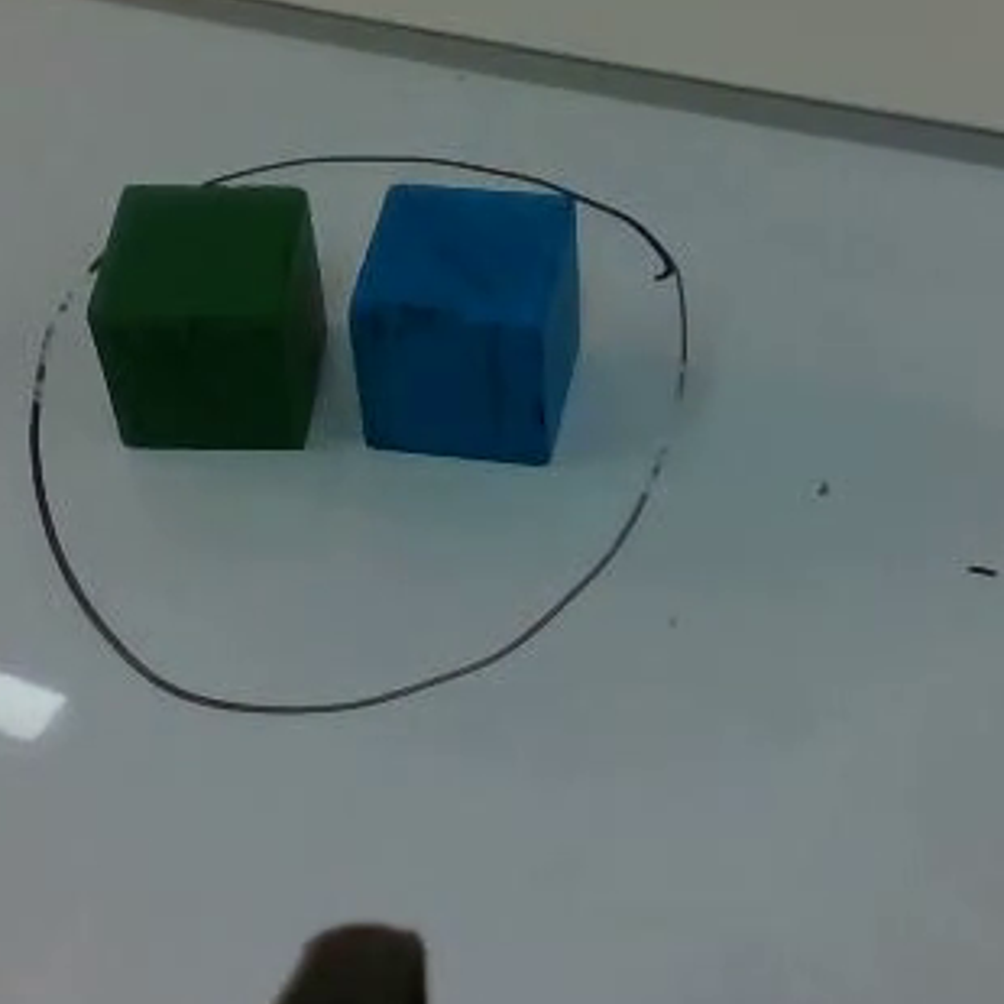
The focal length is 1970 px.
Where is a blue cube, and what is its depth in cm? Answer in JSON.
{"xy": [464, 315], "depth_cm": 46.8}
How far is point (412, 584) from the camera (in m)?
0.480
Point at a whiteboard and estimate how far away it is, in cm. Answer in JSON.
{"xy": [840, 872], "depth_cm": 42.1}
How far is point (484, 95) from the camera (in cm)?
61.4
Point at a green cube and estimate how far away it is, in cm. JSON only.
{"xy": [205, 312], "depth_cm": 47.5}
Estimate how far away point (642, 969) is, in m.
0.407
